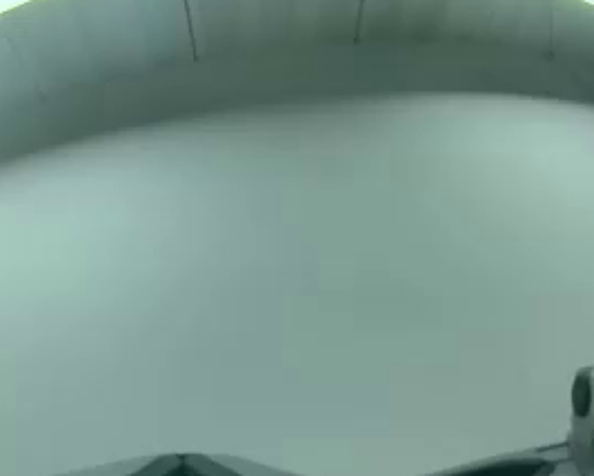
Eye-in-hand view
Depth of the spot at pixel (443, 392) from the viewer?
Answer:
70.1 cm
Quick one: depth of the spot at pixel (72, 454)?
Answer:
47.4 cm
Is it the case that the spot at pixel (119, 163) is closer to the camera than the spot at pixel (34, 336)? (yes/no)
Answer:
no
The spot at pixel (265, 248) and the spot at pixel (328, 65): which one is nearer to the camera?
Answer:
the spot at pixel (265, 248)
Estimate the camera's range to the spot at pixel (63, 92).
Answer:
105.3 cm
How far apart are the spot at pixel (63, 92) and the spot at pixel (328, 65) in real space, point to point?
Answer:
101.6 cm
How far is the spot at pixel (443, 392) located from the spot at pixel (34, 336)?
Answer:
93.7 cm
